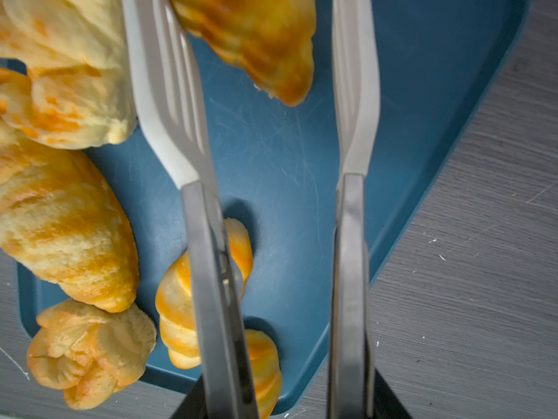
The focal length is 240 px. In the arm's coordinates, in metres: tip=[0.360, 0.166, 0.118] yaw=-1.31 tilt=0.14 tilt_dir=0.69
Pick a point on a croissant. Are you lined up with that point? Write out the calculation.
Croissant: pixel (60, 225)
Where the gripper would land: (295, 241)
Gap right in the image ≈ -0.138 m
Gap up in the image ≈ 0.027 m
Image right, in the arm's axes = (cos(yaw), sin(yaw)) = (cos(-1.31), sin(-1.31)) = (0.258, -0.966)
Image up, in the arm's axes = (-sin(yaw), cos(yaw)) = (0.966, 0.258)
Move = gap right * image right + gap up * image up = -0.138 * (0.258, -0.966) + 0.027 * (0.966, 0.258) = (-0.010, 0.140) m
Target = tip + move = (0.360, 0.166) + (-0.010, 0.140) = (0.350, 0.306) m
Length of the move = sqrt((-0.010)^2 + 0.140^2) = 0.140 m
Lined up (within 0.02 m)? 0.140 >= 0.02, so no
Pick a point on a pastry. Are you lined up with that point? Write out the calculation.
Pastry: pixel (69, 104)
Where the gripper would land: (295, 241)
Gap right in the image ≈ -0.107 m
Gap up in the image ≈ 0.089 m
Image right, in the arm's axes = (cos(yaw), sin(yaw)) = (cos(-1.31), sin(-1.31)) = (0.258, -0.966)
Image up, in the arm's axes = (-sin(yaw), cos(yaw)) = (0.966, 0.258)
Move = gap right * image right + gap up * image up = -0.107 * (0.258, -0.966) + 0.089 * (0.966, 0.258) = (0.058, 0.126) m
Target = tip + move = (0.360, 0.166) + (0.058, 0.126) = (0.418, 0.292) m
Length of the move = sqrt(0.058^2 + 0.126^2) = 0.139 m
Lined up (within 0.02 m)? 0.139 >= 0.02, so no
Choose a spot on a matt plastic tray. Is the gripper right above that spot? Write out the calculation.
Matt plastic tray: pixel (445, 42)
Where the gripper would land: (295, 241)
Gap right in the image ≈ 0.088 m
Gap up in the image ≈ 0.123 m
Image right, in the arm's axes = (cos(yaw), sin(yaw)) = (cos(-1.31), sin(-1.31)) = (0.258, -0.966)
Image up, in the arm's axes = (-sin(yaw), cos(yaw)) = (0.966, 0.258)
Move = gap right * image right + gap up * image up = 0.088 * (0.258, -0.966) + 0.123 * (0.966, 0.258) = (0.142, -0.053) m
Target = tip + move = (0.360, 0.166) + (0.142, -0.053) = (0.502, 0.113) m
Length of the move = sqrt(0.142^2 + (-0.053)^2) = 0.152 m
Lined up (within 0.02 m)? 0.152 >= 0.02, so no
